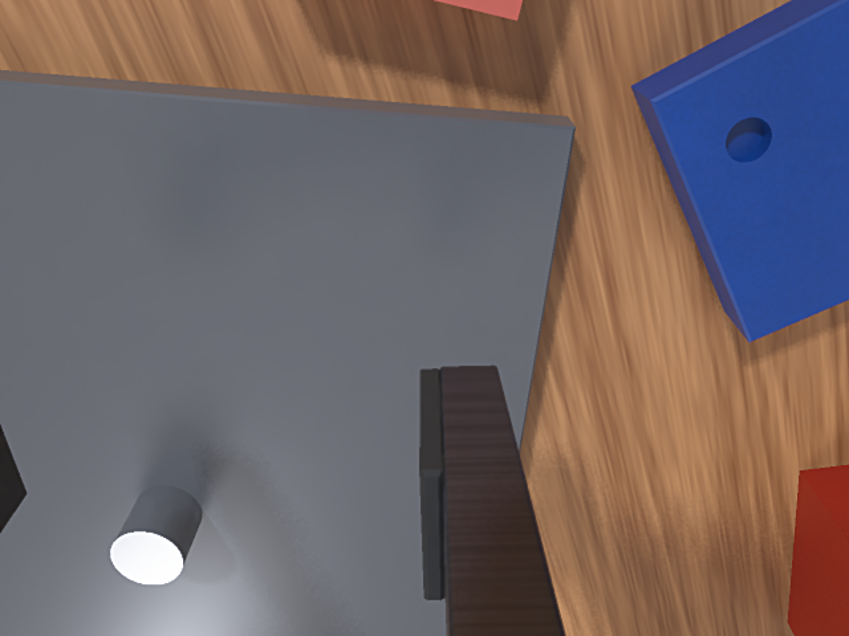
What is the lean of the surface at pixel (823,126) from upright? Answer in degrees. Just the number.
90
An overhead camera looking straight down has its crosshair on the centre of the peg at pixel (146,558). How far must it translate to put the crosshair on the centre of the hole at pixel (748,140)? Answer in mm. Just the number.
130
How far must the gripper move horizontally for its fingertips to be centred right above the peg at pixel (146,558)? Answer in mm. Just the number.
58
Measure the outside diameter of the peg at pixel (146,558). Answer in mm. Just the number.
14
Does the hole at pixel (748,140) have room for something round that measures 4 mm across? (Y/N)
Y
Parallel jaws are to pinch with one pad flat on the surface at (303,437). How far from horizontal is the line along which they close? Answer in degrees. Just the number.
90
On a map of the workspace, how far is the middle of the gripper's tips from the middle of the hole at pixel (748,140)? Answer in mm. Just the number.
80
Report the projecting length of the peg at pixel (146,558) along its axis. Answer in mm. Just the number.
13
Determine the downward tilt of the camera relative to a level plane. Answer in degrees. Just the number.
63
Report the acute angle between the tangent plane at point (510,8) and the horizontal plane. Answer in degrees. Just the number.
0
